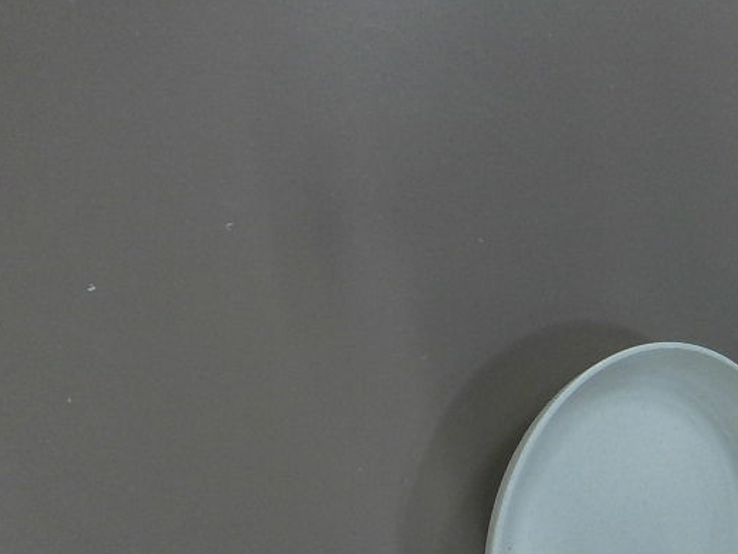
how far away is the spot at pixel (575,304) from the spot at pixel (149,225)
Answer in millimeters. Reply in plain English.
The distance from the spot at pixel (149,225) to the spot at pixel (575,304) is 205 mm.
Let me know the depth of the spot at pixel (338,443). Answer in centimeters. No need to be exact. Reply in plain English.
The spot at pixel (338,443) has a depth from the camera of 28 cm.
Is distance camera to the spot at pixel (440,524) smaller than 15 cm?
no
